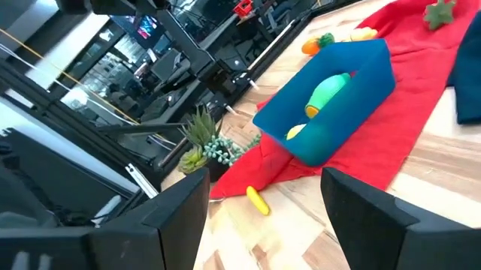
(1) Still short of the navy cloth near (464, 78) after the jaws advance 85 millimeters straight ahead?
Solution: Yes.
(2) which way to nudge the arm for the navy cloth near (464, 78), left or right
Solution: Right.
